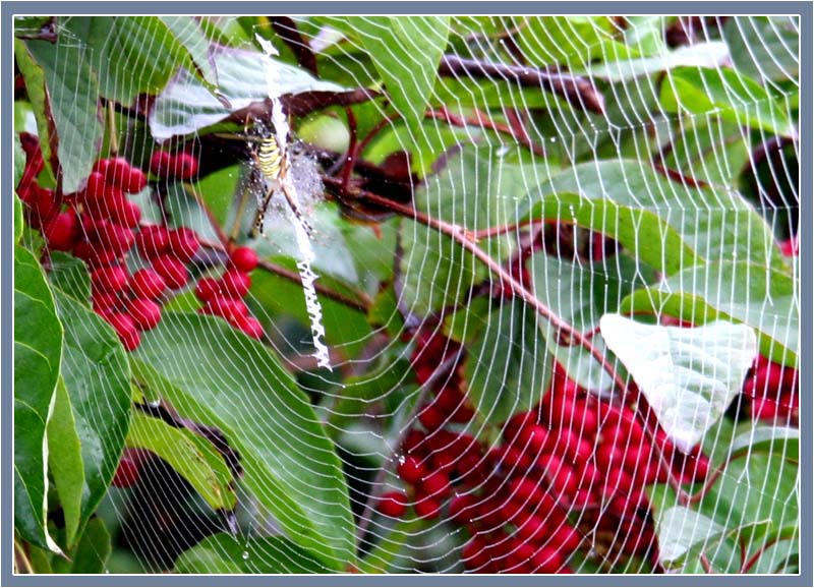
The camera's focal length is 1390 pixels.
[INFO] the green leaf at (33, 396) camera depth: 35.4 centimeters
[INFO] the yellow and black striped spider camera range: 40.3 centimeters
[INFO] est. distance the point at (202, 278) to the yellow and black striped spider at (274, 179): 3.6 centimeters
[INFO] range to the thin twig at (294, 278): 41.4 centimeters
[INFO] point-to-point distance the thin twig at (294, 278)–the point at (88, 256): 6.4 centimeters
